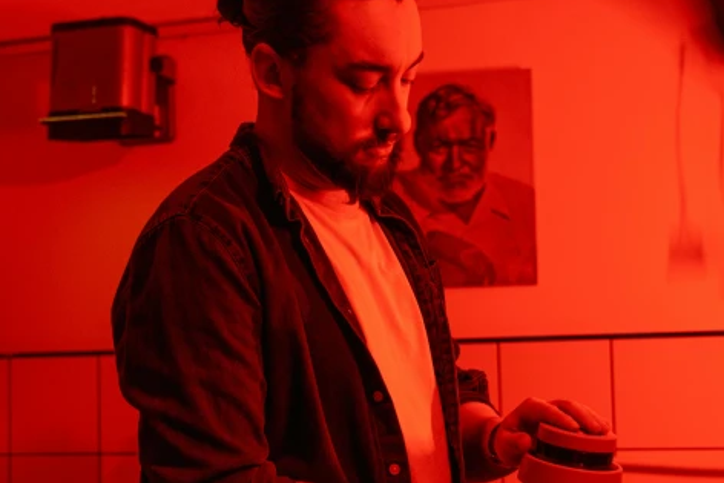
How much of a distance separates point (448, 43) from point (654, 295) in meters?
0.64

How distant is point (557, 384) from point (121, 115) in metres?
1.00

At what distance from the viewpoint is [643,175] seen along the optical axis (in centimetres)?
201

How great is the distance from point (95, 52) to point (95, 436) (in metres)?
0.79

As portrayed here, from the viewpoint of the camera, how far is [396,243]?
1034mm

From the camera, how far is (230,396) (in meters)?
0.74

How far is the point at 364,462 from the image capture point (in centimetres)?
84

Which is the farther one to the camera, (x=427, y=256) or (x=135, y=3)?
(x=135, y=3)

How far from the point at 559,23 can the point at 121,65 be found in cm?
86

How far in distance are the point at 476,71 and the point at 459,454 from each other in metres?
1.30

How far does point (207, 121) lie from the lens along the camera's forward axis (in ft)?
7.48

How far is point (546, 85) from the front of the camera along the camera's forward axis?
208cm

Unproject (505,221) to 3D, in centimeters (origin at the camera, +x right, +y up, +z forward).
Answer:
(28, 4, 208)

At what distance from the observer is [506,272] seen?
207cm

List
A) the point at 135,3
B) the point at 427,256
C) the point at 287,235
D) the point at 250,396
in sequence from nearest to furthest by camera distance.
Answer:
1. the point at 250,396
2. the point at 287,235
3. the point at 427,256
4. the point at 135,3

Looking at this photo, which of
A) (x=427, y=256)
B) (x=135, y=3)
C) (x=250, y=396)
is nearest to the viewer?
(x=250, y=396)

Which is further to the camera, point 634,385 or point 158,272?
point 634,385

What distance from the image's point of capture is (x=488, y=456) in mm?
992

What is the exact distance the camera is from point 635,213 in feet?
6.60

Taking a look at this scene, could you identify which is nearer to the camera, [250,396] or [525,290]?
[250,396]

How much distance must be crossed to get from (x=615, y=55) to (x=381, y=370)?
52.3 inches

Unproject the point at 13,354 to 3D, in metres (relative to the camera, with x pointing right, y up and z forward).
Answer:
(-0.76, -0.25, 2.33)

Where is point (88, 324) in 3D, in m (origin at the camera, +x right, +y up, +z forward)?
(-0.59, -0.18, 2.29)
